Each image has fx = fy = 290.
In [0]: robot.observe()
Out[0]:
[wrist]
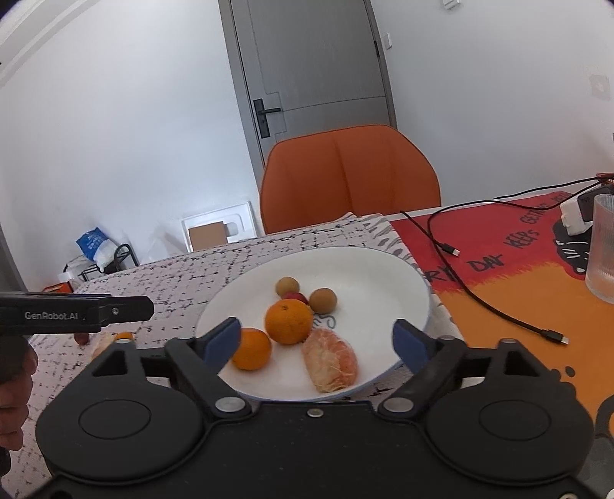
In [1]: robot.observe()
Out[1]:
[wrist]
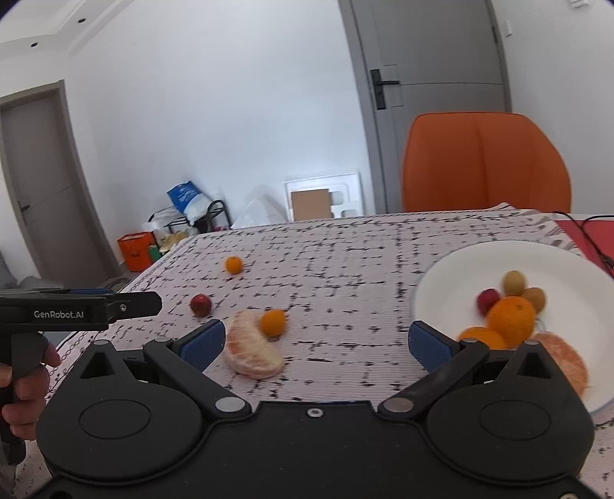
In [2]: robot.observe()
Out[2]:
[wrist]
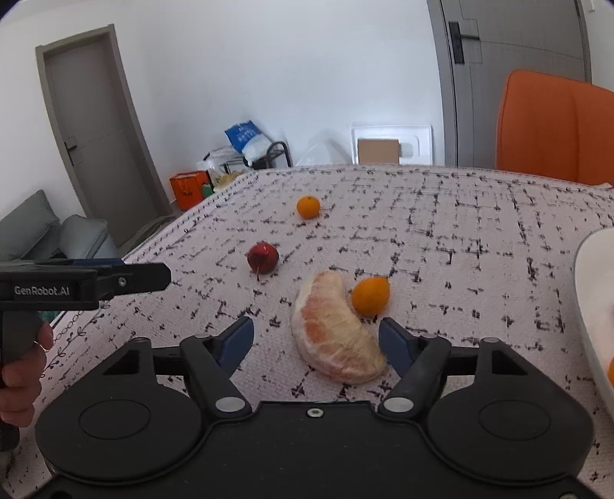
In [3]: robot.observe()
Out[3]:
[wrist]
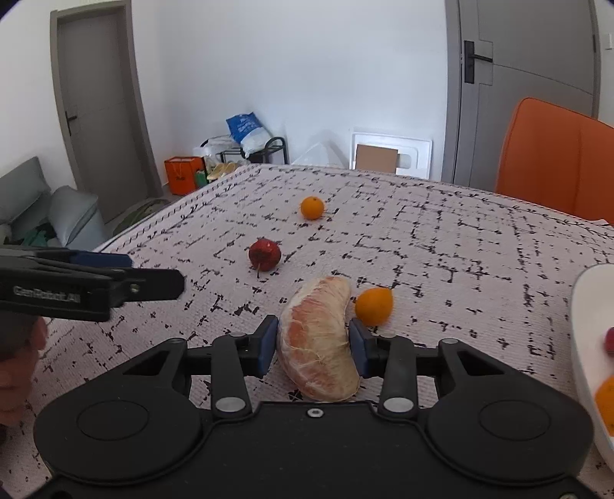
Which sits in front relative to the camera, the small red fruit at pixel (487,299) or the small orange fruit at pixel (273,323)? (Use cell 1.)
Pretty sure it's the small red fruit.
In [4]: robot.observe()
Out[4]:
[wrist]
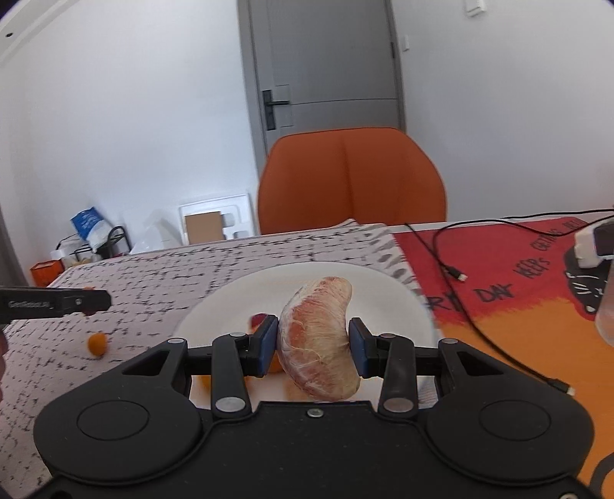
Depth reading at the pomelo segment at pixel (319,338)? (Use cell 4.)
Roughly 11.4 centimeters from the viewpoint.
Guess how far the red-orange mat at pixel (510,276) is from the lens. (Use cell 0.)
That's 27.4 centimeters.
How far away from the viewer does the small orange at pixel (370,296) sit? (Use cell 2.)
Roughly 17.4 centimeters.
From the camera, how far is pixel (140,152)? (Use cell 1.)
Close to 186.4 centimeters.
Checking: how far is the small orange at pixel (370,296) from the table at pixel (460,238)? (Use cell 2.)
My estimate is 10.8 centimeters.
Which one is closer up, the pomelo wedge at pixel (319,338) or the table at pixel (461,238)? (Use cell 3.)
That's the pomelo wedge.
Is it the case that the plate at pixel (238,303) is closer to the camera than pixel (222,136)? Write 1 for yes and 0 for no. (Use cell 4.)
1
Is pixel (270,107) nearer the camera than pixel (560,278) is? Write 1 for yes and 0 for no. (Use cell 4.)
0
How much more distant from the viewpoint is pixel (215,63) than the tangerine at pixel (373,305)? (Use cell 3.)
148.6 centimeters more distance.
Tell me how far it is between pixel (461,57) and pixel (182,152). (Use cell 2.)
About 227.8 centimeters.
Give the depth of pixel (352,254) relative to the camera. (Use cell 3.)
Roughly 23.8 centimeters.
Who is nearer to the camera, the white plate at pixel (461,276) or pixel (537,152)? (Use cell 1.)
The white plate at pixel (461,276) is the nearer one.
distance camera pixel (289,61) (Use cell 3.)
147.8 centimeters from the camera.
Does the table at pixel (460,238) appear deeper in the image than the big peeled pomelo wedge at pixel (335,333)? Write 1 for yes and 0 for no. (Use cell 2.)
1
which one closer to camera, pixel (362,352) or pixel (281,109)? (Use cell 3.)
Should be pixel (362,352).
